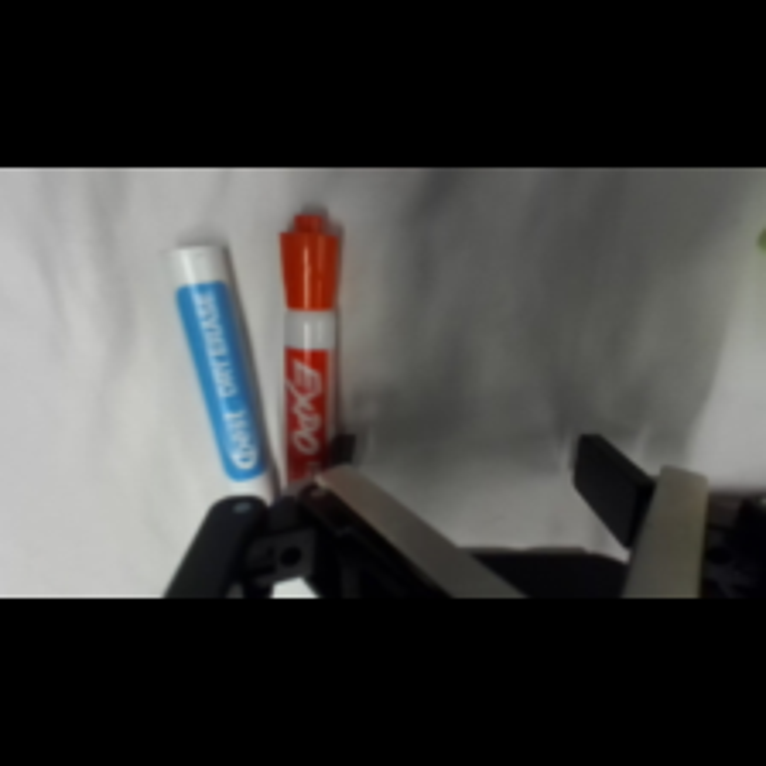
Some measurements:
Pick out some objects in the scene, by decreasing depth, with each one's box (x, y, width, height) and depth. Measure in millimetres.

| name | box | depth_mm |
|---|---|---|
| blue dry erase marker | [171, 246, 103, 257] | 123 |
| red dry erase marker | [280, 215, 59, 271] | 121 |

